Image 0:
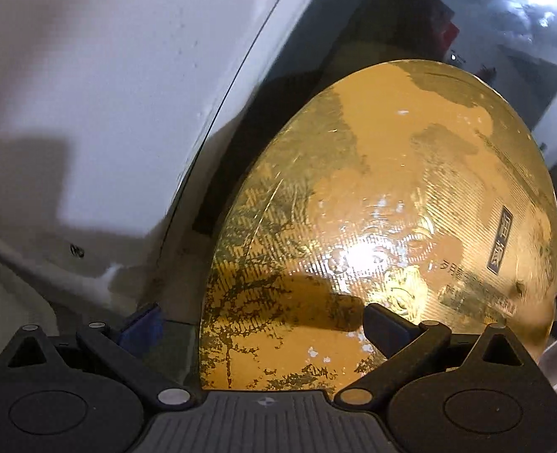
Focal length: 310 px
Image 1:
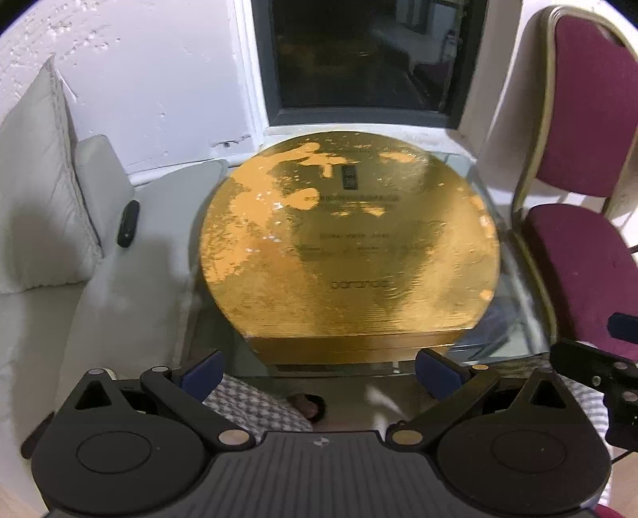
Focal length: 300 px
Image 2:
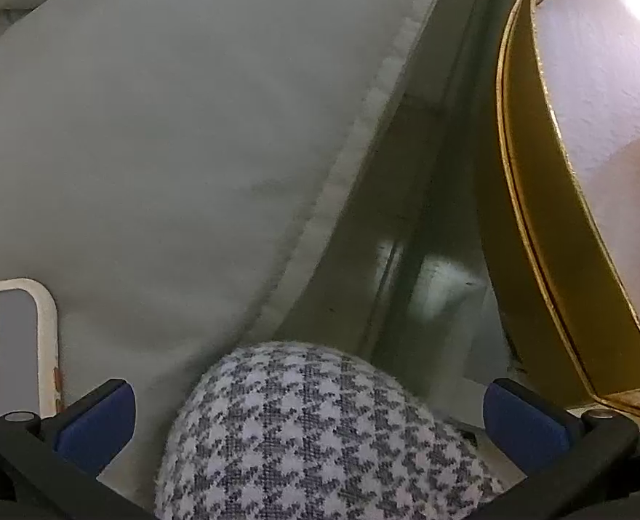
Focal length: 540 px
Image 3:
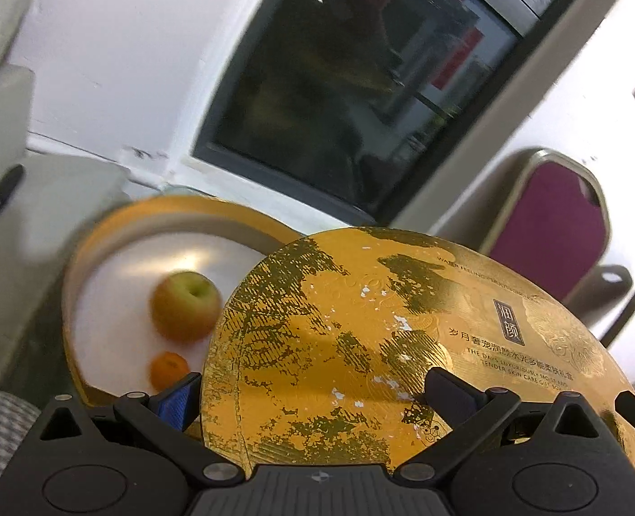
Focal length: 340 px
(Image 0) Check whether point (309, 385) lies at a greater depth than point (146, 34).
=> Yes
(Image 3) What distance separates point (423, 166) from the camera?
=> Estimated at 70 cm.
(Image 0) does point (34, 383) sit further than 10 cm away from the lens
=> No
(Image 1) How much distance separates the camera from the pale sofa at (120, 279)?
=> The depth is 40 cm.
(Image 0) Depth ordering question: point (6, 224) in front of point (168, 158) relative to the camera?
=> No
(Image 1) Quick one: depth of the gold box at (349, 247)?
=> That's 32 cm.
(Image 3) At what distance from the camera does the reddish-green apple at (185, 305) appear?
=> It's about 30 cm away.
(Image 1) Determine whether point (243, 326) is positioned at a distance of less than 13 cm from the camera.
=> No
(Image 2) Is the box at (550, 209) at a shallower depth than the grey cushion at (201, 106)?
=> Yes
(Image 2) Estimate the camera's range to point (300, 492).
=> 17 cm.
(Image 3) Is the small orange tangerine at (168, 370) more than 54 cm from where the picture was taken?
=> No
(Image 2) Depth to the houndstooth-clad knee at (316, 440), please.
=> It's 18 cm away.
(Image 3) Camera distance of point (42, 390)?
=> 26 cm or so.
